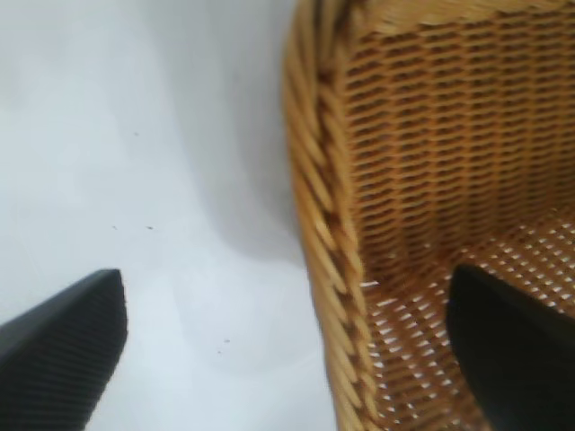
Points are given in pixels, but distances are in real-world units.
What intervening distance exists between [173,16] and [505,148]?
0.610 feet

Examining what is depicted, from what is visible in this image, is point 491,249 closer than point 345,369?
No

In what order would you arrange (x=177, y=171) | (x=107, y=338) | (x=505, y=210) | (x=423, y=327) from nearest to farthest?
(x=107, y=338) < (x=177, y=171) < (x=423, y=327) < (x=505, y=210)

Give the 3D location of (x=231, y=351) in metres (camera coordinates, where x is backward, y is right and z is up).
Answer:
(-0.237, -0.032, -0.075)

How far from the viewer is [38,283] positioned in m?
0.183

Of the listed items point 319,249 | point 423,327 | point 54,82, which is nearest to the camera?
point 319,249

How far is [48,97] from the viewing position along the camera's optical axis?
16.5 cm

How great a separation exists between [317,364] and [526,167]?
167mm

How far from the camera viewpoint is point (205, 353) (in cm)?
23.0

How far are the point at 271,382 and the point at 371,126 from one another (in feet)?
0.490

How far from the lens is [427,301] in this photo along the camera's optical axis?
0.256 m

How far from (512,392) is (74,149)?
6.27 inches

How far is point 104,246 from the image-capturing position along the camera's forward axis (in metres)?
0.189

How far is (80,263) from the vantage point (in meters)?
0.187

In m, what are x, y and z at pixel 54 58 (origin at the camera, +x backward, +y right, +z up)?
(-0.162, -0.083, 0.050)

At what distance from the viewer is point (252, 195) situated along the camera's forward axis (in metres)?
0.210

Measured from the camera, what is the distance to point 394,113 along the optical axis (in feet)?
0.738

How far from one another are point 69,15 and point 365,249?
17.1 cm

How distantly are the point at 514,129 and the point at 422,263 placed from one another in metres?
0.089

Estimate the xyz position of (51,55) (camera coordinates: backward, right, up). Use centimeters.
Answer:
(-16.1, -8.3, 5.1)

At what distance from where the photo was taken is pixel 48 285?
0.185 m

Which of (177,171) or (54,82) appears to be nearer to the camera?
(54,82)

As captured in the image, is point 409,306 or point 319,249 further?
point 409,306
